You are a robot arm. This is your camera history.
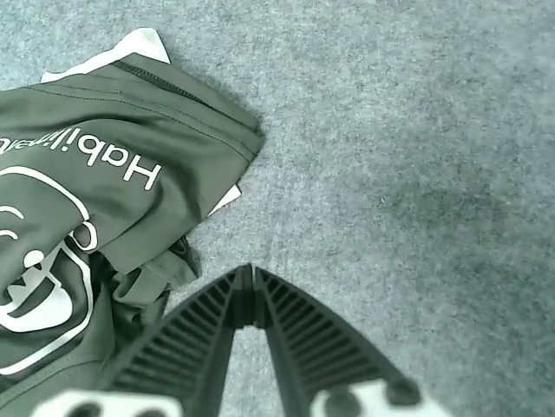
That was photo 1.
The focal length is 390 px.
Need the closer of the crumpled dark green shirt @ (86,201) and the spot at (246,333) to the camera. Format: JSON {"estimate": "crumpled dark green shirt @ (86,201)"}
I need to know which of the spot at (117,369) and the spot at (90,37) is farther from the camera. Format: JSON {"estimate": "spot at (90,37)"}
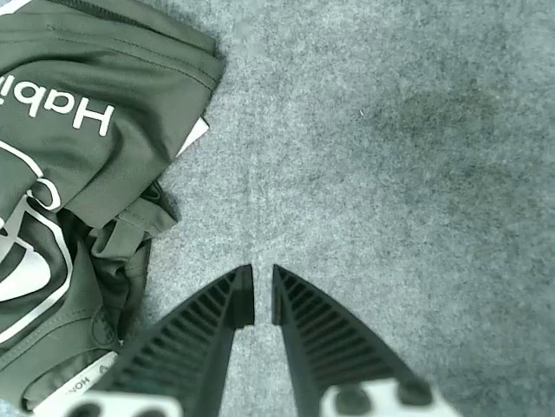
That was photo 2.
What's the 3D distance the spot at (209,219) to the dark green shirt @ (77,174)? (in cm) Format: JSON {"estimate_cm": 8.1}
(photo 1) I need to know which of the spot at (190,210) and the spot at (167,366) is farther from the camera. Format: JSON {"estimate": "spot at (190,210)"}
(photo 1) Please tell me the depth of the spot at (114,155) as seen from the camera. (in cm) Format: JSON {"estimate_cm": 23.7}
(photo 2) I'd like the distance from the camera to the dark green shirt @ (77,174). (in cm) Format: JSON {"estimate_cm": 21.5}
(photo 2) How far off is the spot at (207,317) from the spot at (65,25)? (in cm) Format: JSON {"estimate_cm": 20.7}
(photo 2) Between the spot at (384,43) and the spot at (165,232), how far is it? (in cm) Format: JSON {"estimate_cm": 18.1}
